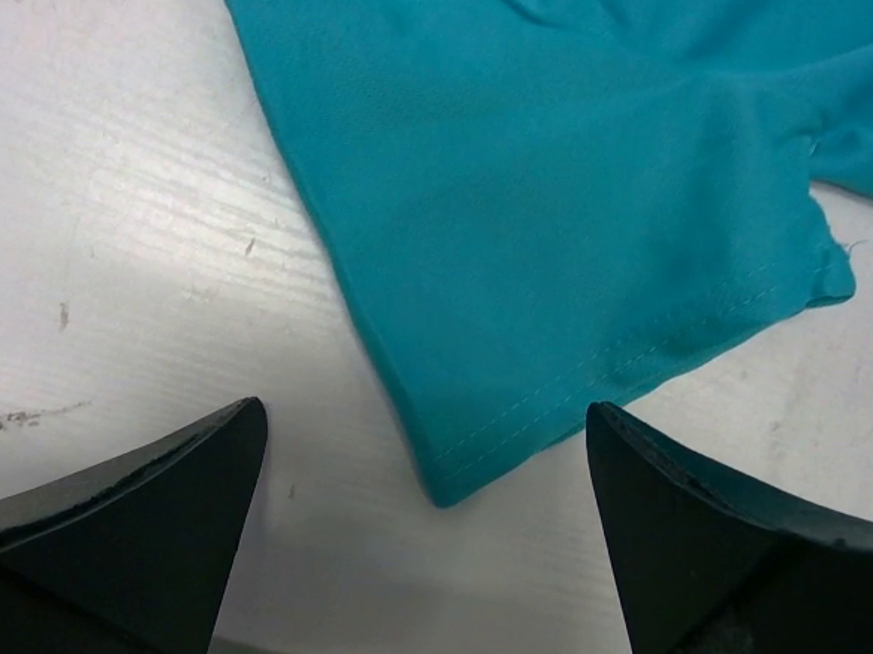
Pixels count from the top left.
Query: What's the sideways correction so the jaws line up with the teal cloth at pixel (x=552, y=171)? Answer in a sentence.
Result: The lateral shift required before the jaws line up with the teal cloth at pixel (x=552, y=171) is 3.5 cm right.
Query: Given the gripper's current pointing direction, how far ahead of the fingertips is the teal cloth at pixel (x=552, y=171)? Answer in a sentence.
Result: Measured along the approach axis, the fingertips are short of the teal cloth at pixel (x=552, y=171) by 6.2 cm.
